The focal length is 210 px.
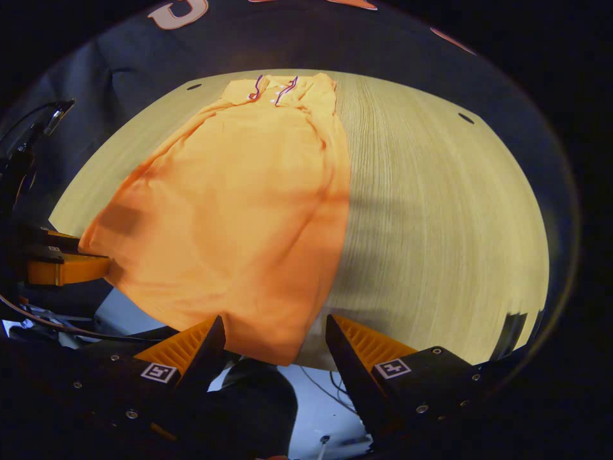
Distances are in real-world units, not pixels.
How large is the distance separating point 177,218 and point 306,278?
5.41 inches

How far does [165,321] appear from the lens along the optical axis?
5.02 inches

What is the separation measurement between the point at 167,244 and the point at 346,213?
16.6cm

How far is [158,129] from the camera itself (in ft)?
0.95

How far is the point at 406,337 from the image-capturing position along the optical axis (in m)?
0.13

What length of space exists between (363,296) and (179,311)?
149mm

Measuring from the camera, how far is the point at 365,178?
204 mm

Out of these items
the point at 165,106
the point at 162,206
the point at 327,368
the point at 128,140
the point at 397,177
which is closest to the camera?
the point at 327,368

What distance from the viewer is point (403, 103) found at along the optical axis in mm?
327

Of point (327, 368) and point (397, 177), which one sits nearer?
point (327, 368)

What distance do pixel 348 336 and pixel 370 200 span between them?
0.14 m

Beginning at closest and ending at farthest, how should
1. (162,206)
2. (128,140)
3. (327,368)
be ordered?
(327,368) → (162,206) → (128,140)

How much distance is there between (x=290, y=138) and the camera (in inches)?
8.93

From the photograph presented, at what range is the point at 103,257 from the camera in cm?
13.5

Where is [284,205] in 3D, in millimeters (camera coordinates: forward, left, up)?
(178, 19, 24)

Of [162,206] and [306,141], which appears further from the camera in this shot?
[306,141]

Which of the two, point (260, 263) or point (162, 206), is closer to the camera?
point (260, 263)

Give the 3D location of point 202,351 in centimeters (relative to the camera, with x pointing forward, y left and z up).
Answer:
(8.4, 5.4, -7.7)

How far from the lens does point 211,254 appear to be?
15.6cm

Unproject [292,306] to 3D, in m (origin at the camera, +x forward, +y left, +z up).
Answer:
(0.139, 0.008, -0.063)

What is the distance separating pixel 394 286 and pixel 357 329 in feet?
0.18

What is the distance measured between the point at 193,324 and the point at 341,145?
258 mm

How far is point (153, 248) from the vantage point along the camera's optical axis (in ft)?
0.51
